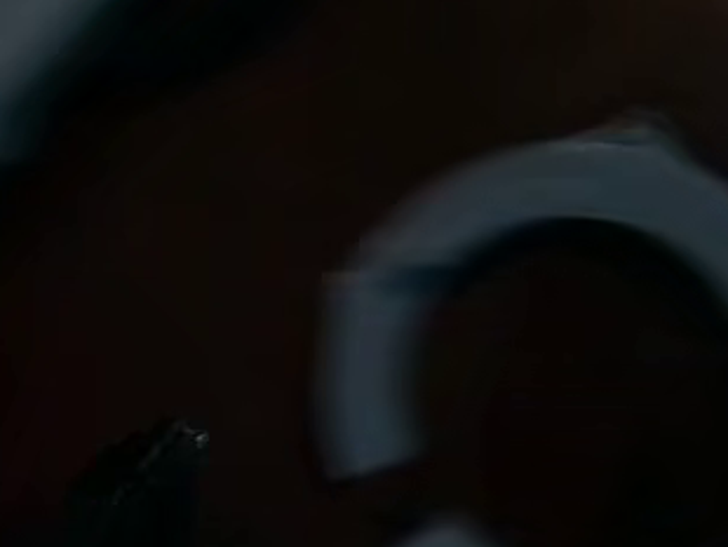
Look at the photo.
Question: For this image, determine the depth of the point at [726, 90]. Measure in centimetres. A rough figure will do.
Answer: Approx. 13 cm.

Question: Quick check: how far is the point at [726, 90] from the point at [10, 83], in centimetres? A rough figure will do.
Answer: Approx. 10 cm.

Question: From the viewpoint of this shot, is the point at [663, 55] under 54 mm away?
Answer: No.

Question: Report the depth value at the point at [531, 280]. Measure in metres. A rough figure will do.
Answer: Approx. 0.13 m.

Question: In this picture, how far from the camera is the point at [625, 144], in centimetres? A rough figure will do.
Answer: Approx. 13 cm.

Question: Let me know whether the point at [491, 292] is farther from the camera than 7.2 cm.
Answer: Yes.

